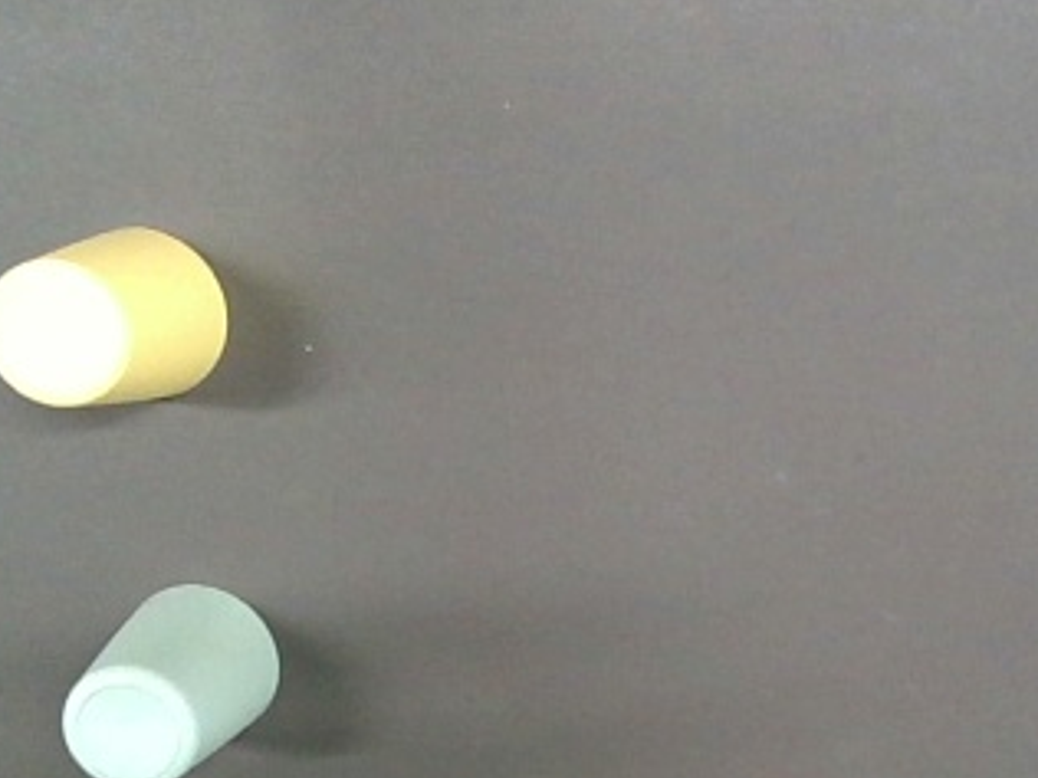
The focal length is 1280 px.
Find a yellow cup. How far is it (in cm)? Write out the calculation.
Pixel: (113, 320)
Edge pixels: (78, 243), (131, 401)
Span in the image = √((131 − 78)² + (401 − 243)²) = 167 px
Real span ≈ 6.5 cm
Depth = focal length × real span ÷ span in the image = 1280 × 6.5 ÷ 167 = 49.8 cm
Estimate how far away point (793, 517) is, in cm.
59.6
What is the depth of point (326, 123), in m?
0.546
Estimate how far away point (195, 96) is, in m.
0.542
